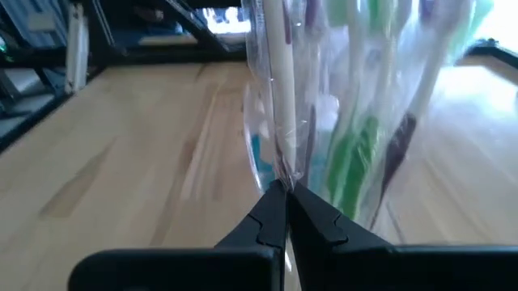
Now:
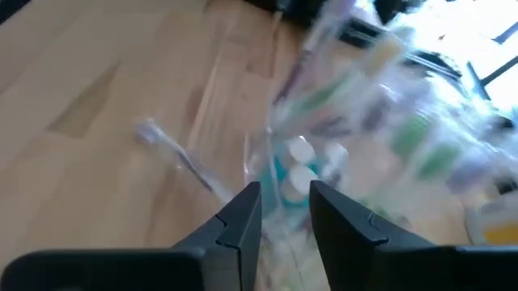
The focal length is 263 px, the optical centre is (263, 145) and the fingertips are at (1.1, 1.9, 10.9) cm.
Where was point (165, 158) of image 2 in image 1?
[157, 210]
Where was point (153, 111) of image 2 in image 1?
[143, 174]
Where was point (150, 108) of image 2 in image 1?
[140, 172]
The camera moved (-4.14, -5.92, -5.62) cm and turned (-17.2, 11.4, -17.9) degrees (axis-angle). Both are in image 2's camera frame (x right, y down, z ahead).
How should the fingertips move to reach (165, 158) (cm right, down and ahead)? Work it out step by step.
In image 1: (157, 210)
Lens distortion: small
Corrected for the turn = (157, 210) rotated by (17.2, -11.4, 17.9) degrees = (88, 86)
Parallax in x = 88 - 165 = -77 px
Pixels from centre = 88 - 263 = -175 px
Depth = (focal length * move right - pixels from centre * move ahead) / parallax = (263 * (-4.14) - (-175) * (-5.62)) / (-77) = (-1088.82 - 983.5) / (-77) = -2072.32 / (-77) = 26.9 cm
Right of the camera = (x - centre x) * depth / focal length = (165 - 263) * 26.9 / 263 = -10.0 cm
Down from the camera = (y - centre y) * depth / focal length = (158 - 145) * 26.9 / 263 = 1.3 cm
Offset = (right, down, depth) - fingertips = (-10.0, 1.3, 26.9) - (1.1, 1.9, 10.9) = (-11.1, -0.6, 16.0) cm
Is that point where the fingertips would close? no
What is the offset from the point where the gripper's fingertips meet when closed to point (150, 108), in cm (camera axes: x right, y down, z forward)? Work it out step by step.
In image 1: (140, 172)
Lens distortion: small
Corrected for the turn = (140, 172) rotated by (17.2, -11.4, 17.9) degrees = (73, 36)
Parallax in x = 73 - 150 = -77 px
Pixels from centre = 73 - 263 = -190 px
Depth = (focal length * move right - pixels from centre * move ahead) / parallax = (263 * (-4.14) - (-190) * (-5.62)) / (-77) = (-1088.82 - 1067.8) / (-77) = -2156.62 / (-77) = 28.0 cm
Right of the camera: about -12.3 cm
Down from the camera: about -4.0 cm
Offset = (right, down, depth) - fingertips = (-12.3, -4.0, 28.0) - (1.1, 1.9, 10.9) = (-13.4, -5.9, 17.1) cm
Is that point where the fingertips would close? no
